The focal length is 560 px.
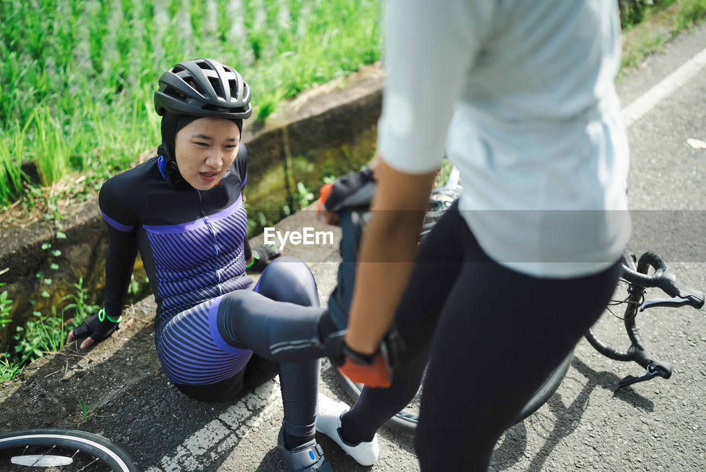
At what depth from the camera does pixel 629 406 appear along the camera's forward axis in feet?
8.17

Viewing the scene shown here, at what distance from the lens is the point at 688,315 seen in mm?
2969

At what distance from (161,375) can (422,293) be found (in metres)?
1.58

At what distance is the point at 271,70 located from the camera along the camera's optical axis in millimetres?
4094

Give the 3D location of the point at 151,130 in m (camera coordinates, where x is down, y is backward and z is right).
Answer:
(-0.65, -3.43, -1.24)

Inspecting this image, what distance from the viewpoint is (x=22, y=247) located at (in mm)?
2701

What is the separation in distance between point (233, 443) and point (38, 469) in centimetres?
72

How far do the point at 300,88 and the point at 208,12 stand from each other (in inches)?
51.0

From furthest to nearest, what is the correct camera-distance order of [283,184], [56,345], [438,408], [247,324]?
[283,184]
[56,345]
[247,324]
[438,408]

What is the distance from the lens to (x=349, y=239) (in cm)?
137

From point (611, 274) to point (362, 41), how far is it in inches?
155

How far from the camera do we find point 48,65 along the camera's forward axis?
3.81 meters

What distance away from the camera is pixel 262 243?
3438mm

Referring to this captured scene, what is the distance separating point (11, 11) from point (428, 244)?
378 cm

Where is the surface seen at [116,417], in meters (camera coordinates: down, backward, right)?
(0.77, -2.37, -1.01)

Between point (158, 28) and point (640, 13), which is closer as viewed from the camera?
point (158, 28)

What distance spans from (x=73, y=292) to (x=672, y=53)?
5.76 m

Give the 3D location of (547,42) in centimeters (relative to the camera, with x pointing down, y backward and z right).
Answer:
(-34, -97, 34)

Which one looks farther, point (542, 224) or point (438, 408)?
point (438, 408)

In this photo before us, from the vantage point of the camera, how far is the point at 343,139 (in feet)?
13.5

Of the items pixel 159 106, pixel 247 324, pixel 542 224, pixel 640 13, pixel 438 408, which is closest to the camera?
pixel 542 224

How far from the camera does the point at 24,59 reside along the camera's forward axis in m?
3.76

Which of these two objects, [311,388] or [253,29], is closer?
[311,388]
